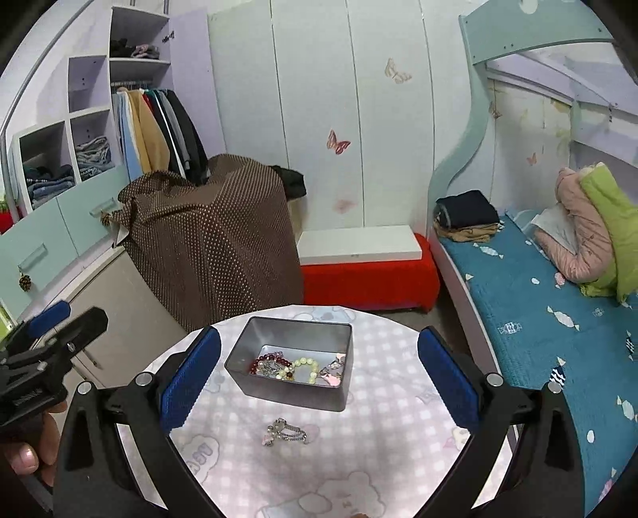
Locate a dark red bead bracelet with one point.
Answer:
(268,360)

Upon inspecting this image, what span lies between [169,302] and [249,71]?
3.940 feet

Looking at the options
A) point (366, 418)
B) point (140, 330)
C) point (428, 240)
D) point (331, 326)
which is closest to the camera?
point (366, 418)

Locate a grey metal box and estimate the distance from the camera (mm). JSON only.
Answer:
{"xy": [291, 386], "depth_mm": 241}

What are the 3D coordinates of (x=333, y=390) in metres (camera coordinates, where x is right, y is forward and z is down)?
(0.015, 0.228, 0.134)

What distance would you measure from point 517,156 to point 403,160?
742 millimetres

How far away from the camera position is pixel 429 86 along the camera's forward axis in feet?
3.042

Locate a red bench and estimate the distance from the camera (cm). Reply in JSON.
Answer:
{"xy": [367, 283], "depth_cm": 117.5}

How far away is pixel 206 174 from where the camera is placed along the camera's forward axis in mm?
1184

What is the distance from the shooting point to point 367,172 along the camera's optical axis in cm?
123.5

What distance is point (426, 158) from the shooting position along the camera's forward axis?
1.139 metres

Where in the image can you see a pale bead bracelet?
(307, 366)

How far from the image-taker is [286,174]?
1.090 metres

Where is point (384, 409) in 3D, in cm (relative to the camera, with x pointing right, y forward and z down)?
(8.1, 25.3, 18.3)

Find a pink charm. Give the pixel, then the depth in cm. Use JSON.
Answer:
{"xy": [285, 432], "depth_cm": 24.1}

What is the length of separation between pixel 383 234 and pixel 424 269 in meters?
0.310

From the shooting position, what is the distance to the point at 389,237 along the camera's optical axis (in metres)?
1.247

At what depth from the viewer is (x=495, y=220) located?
968mm

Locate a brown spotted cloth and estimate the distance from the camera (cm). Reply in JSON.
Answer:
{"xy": [215, 247], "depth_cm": 66.0}

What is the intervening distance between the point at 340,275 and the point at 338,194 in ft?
1.504

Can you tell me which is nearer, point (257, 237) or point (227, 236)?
point (227, 236)

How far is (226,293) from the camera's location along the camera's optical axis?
0.719 m

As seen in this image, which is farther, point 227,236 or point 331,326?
point 227,236
